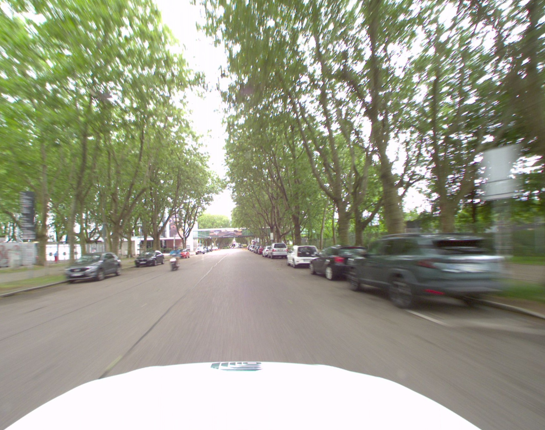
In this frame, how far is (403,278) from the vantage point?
24.0ft

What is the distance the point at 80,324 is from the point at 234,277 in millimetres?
8647

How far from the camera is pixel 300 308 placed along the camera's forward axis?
7154mm

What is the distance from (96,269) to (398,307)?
1435 centimetres

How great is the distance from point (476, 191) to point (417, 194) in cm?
789

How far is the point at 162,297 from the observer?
8.89 meters

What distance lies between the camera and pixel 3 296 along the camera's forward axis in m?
10.7

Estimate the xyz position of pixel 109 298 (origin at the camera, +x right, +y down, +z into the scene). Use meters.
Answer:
(-5.21, 2.61, 9.10)

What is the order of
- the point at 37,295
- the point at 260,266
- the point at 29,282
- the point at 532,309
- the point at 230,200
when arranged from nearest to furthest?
the point at 532,309 < the point at 37,295 < the point at 29,282 < the point at 260,266 < the point at 230,200

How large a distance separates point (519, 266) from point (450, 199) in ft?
31.4

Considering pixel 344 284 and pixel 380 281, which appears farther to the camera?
pixel 344 284

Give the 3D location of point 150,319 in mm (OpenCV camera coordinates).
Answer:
(-2576, 2172, 6075)

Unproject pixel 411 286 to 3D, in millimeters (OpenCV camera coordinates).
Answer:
(2888, 1522, 6925)

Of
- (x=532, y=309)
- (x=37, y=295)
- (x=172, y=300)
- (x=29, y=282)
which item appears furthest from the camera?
(x=29, y=282)

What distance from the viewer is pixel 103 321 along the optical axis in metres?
6.07

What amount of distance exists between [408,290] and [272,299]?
3205 millimetres

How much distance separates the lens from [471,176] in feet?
114

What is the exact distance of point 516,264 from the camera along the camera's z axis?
14821 mm

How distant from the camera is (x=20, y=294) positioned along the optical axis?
11516mm

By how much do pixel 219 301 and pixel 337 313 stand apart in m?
3.10

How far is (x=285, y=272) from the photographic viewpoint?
16140mm

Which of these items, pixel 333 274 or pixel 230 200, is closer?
pixel 333 274

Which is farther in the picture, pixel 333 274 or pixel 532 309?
pixel 333 274
